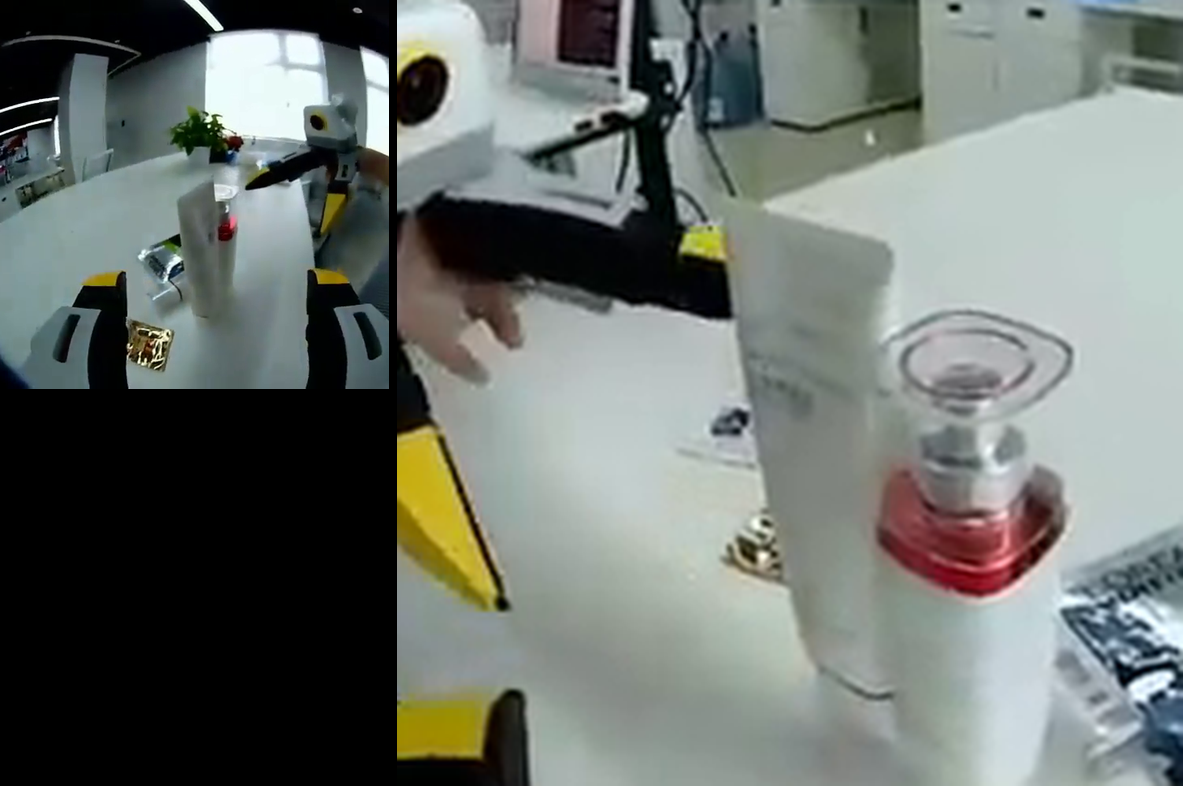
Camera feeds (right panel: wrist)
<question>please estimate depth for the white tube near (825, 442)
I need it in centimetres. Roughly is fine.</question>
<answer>About 19 centimetres.</answer>
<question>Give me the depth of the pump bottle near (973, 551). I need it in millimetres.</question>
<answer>About 164 millimetres.</answer>
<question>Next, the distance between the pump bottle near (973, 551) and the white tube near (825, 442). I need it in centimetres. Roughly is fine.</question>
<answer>About 5 centimetres.</answer>
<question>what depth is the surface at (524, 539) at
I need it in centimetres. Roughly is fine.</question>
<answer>About 38 centimetres.</answer>
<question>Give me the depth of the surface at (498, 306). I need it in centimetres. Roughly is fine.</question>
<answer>About 28 centimetres.</answer>
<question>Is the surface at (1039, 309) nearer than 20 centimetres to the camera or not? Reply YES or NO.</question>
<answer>NO.</answer>
